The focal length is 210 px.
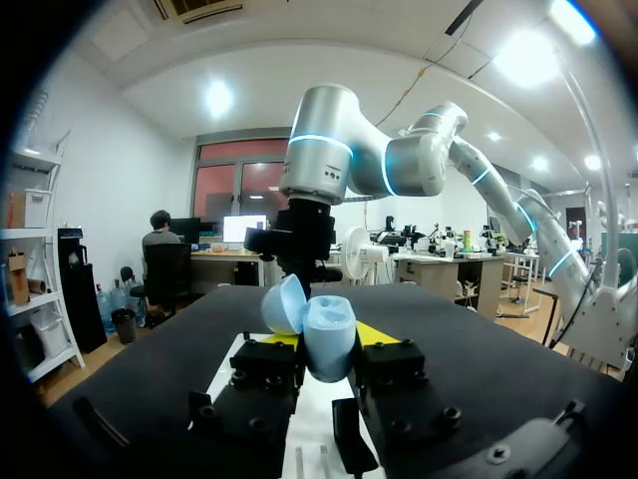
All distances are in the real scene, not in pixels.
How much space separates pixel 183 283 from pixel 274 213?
1723mm

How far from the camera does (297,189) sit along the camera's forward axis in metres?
0.261

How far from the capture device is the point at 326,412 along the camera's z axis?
150 mm

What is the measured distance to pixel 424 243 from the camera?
235.6 centimetres

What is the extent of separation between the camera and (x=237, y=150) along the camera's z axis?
2.770m

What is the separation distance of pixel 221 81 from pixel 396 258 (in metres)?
2.459

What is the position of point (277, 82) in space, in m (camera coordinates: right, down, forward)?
(-0.528, -1.676, 1.653)

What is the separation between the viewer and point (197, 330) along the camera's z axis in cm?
30.2

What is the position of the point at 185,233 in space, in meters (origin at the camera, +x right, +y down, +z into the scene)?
(-1.799, -0.139, 2.205)

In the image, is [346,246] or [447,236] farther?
[447,236]

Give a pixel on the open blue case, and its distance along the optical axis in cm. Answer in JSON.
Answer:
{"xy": [326, 325], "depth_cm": 9.0}

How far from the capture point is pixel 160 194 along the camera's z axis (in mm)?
2165

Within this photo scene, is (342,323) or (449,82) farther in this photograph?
(449,82)

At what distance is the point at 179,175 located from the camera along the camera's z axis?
2.529 meters

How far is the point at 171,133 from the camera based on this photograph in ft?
7.128

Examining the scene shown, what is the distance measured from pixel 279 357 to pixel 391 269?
2296 millimetres

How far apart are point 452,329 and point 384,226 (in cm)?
258.5

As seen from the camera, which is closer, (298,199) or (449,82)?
(298,199)
